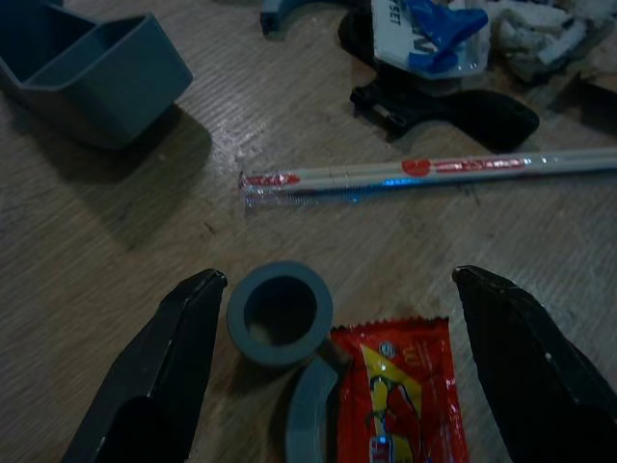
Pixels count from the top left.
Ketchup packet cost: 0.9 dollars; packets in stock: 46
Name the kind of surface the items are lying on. A wood-grain surface
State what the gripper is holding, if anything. Nothing
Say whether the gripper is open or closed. Open
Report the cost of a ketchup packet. A ketchup packet costs 0.9 dollars.
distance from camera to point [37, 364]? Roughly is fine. I'd estimate 131 mm.
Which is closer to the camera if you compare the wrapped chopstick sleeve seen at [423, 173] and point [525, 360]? The nearer one is point [525, 360].
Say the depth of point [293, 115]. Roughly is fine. I'd say 183 mm.
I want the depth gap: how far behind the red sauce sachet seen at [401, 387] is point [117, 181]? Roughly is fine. Just about 52 mm.
